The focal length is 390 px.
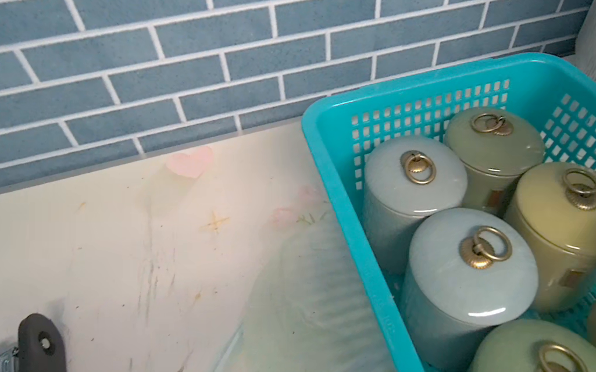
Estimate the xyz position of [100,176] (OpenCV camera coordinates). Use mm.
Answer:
(-218, -11, 460)

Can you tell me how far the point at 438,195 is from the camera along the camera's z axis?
0.909ft

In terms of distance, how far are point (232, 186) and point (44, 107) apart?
21.7 cm

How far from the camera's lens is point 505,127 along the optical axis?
11.95 inches

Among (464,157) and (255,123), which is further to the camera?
(255,123)

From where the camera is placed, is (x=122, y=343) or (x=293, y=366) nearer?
(x=293, y=366)

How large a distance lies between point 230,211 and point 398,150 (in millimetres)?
190

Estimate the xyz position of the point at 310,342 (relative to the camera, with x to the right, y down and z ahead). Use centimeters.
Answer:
(1.2, 11.6, 31.9)

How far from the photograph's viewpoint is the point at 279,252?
37.3cm

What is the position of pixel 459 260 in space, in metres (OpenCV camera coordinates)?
(0.102, 0.043, 0.237)

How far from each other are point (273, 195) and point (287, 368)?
0.535 feet

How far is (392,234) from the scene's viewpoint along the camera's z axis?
0.301 m

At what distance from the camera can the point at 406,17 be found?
17.96 inches

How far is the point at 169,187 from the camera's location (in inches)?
17.31

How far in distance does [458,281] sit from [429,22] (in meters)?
0.348

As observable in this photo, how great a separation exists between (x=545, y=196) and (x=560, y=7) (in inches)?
14.75

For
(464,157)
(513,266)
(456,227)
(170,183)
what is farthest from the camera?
(170,183)

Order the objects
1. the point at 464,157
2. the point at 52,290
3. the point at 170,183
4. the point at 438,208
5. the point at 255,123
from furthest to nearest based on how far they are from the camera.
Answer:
the point at 255,123 → the point at 170,183 → the point at 52,290 → the point at 464,157 → the point at 438,208

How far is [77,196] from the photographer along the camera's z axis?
447 mm

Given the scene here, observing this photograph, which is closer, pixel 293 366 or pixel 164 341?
pixel 293 366

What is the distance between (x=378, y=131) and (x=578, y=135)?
0.576 ft

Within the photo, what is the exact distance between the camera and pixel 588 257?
237 mm

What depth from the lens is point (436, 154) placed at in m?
0.295
